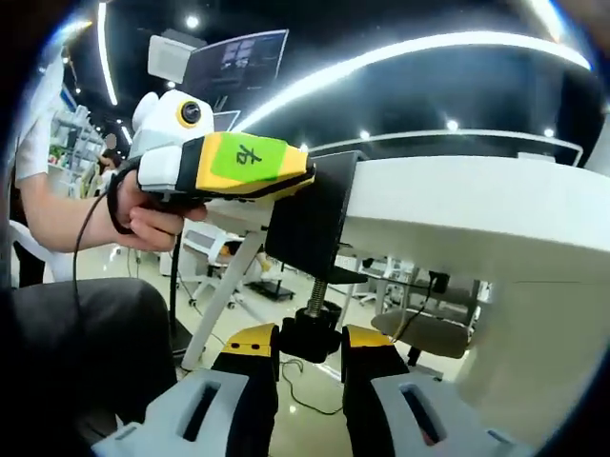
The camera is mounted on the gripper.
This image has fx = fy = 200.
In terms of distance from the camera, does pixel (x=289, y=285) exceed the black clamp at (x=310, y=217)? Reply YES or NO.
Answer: YES
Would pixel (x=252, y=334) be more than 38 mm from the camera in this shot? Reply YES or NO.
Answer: YES
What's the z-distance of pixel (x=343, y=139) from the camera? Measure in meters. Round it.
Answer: approx. 3.73 m
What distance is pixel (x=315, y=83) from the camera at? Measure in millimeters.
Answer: approx. 2033 mm
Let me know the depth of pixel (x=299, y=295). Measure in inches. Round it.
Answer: approx. 95 in
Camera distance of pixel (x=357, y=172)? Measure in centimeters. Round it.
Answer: approx. 8 cm
